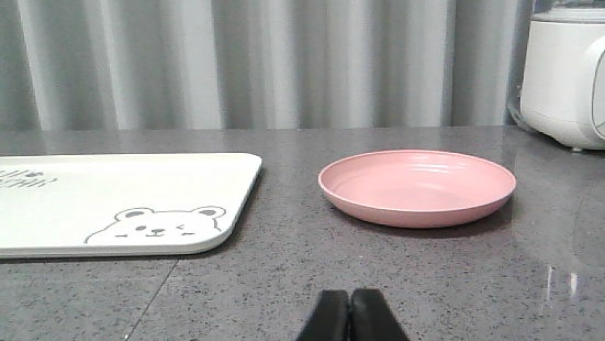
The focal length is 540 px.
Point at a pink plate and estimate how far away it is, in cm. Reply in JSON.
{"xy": [406, 188], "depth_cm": 58.8}
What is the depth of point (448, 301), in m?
0.381
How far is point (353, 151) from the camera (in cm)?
76.1
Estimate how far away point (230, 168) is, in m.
0.663
